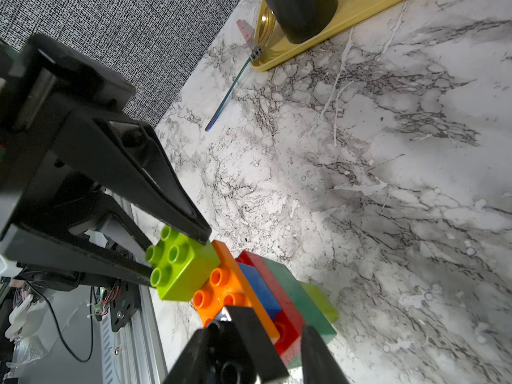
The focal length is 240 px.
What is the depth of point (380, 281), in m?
0.20
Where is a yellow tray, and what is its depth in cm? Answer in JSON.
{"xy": [282, 52], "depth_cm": 35.5}
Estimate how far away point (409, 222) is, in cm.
19.6
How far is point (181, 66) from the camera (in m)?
0.61
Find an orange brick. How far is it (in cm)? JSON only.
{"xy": [227, 289], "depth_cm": 13.0}
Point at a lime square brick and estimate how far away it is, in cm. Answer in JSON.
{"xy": [184, 261], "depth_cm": 12.7}
